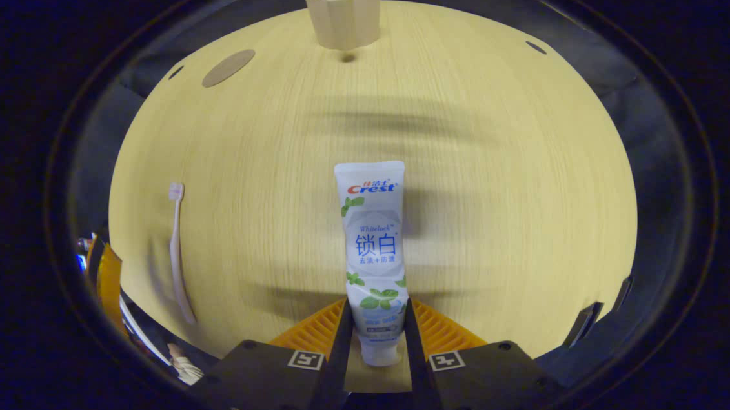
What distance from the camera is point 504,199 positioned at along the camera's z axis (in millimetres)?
137

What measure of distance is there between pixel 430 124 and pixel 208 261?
0.24 metres

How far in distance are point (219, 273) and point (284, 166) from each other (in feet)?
0.40

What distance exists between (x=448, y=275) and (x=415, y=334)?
62 millimetres

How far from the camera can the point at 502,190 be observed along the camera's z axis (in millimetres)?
138

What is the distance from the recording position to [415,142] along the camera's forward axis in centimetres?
14.6

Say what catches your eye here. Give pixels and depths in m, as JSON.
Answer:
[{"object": "white toothpaste", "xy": [372, 247], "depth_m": 0.113}]

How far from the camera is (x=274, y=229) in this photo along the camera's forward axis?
0.472 feet

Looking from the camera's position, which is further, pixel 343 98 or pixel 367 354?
pixel 343 98

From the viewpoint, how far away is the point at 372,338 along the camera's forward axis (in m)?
0.10

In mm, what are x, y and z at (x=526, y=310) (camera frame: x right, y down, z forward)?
(147, 110, 123)

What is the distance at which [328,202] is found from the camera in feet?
0.47

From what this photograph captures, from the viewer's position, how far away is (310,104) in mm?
156

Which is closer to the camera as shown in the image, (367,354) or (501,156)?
(367,354)

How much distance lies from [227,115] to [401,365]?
314 mm

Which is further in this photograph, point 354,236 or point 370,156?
point 370,156

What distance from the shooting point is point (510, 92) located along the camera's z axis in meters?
0.15

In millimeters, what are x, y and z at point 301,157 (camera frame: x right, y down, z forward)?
(-48, -41, 150)
